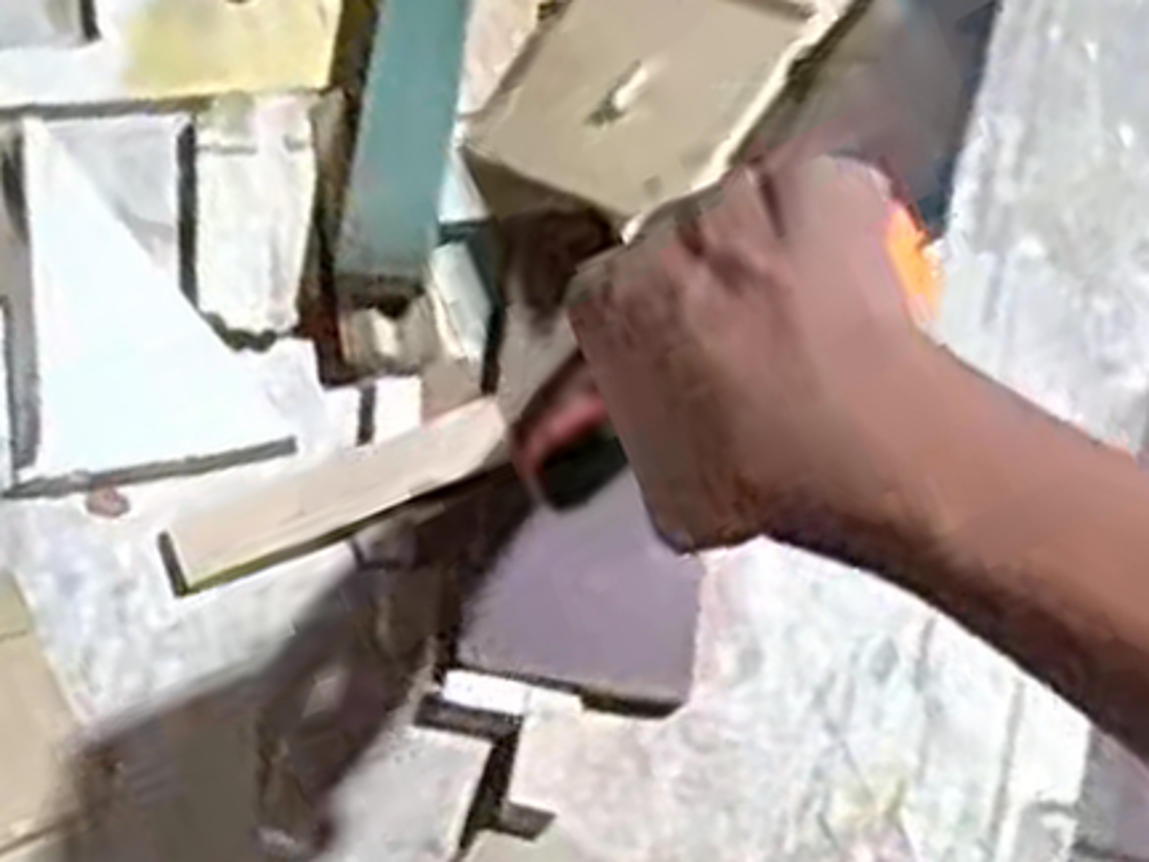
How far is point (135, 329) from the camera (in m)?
0.828
